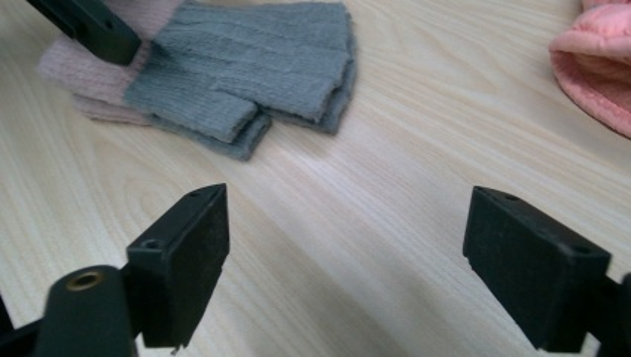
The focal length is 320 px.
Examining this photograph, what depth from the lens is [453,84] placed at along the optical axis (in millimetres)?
178

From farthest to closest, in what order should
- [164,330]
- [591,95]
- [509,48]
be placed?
[509,48], [591,95], [164,330]

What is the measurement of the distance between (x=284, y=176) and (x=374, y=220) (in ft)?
0.16

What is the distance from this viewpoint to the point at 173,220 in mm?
70

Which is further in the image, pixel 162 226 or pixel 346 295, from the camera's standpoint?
pixel 346 295

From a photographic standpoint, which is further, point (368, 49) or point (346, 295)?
point (368, 49)

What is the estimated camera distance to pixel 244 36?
0.597 ft

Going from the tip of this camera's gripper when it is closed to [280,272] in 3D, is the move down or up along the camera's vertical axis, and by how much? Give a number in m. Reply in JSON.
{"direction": "down", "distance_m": 0.033}

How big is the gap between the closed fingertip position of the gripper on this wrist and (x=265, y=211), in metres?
0.05

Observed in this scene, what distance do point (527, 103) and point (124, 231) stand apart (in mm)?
211

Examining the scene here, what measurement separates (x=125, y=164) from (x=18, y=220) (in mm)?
57

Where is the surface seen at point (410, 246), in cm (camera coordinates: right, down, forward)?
(4.0, 2.9, 13.6)

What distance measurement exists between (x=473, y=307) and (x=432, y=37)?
15.6 centimetres

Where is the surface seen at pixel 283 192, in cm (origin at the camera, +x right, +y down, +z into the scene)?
(-1.5, 0.7, 15.5)

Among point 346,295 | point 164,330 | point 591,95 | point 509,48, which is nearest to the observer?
point 164,330

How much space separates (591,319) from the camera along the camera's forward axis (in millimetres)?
63

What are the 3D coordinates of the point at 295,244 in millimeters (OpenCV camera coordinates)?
(-9, 29, 141)

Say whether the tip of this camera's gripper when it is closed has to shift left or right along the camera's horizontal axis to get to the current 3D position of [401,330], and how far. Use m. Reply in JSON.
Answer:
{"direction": "right", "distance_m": 0.023}

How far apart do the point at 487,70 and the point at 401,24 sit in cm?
6.3

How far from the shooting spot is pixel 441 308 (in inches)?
4.82

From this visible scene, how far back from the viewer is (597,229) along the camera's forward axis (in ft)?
0.43

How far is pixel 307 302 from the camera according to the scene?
0.13 m

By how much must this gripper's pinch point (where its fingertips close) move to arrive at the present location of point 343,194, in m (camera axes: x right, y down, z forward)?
(0.004, 0.001, 0.039)

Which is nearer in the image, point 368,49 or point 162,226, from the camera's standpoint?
point 162,226

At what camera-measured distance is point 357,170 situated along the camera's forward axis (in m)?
0.16

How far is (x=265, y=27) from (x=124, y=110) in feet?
0.31

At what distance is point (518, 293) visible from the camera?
75mm
